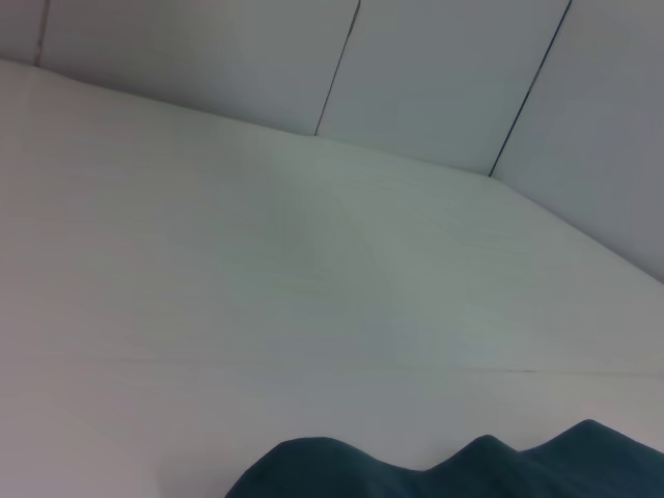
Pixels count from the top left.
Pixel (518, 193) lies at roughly one hundred twelve centimetres from the camera.
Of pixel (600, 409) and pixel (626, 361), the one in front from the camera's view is pixel (600, 409).
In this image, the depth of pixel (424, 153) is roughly one hundred nine centimetres.
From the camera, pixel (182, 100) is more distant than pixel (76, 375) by fifty-six centimetres.
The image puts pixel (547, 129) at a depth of one hundred ten centimetres.
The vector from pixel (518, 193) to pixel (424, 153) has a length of eighteen centimetres.
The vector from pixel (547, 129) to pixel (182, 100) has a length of sixty-two centimetres.
